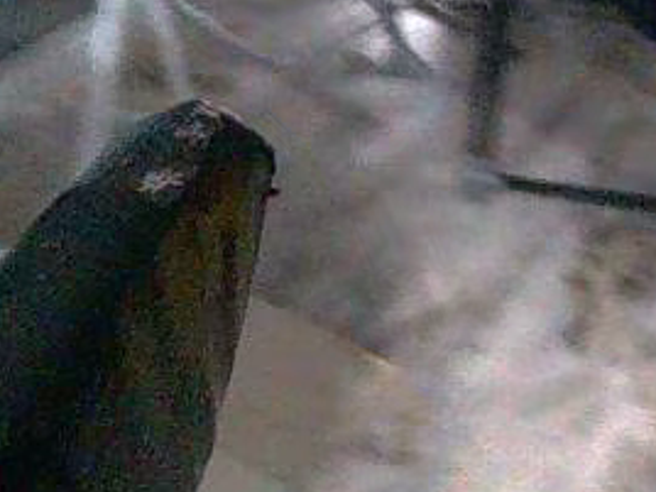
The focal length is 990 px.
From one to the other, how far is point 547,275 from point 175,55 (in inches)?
19.75

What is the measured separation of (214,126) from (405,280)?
3.613 ft

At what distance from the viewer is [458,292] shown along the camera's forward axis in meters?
1.180

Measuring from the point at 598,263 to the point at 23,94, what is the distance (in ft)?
2.235

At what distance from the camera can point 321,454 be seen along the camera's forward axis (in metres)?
1.008

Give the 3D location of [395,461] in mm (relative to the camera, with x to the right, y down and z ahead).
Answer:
(68, 209, 996)

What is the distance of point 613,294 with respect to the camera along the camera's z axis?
45.76 inches

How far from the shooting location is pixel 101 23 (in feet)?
3.221

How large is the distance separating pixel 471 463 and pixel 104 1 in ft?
1.865

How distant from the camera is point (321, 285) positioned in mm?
1201

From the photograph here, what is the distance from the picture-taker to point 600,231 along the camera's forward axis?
1255 mm

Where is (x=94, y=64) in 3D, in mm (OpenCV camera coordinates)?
(-219, -174, 990)

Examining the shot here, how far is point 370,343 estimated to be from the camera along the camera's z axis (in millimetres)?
1119

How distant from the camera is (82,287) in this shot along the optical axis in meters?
0.074

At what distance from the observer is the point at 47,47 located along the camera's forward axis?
93.7 centimetres

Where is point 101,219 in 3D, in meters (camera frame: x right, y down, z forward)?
(-0.017, -0.002, 0.082)
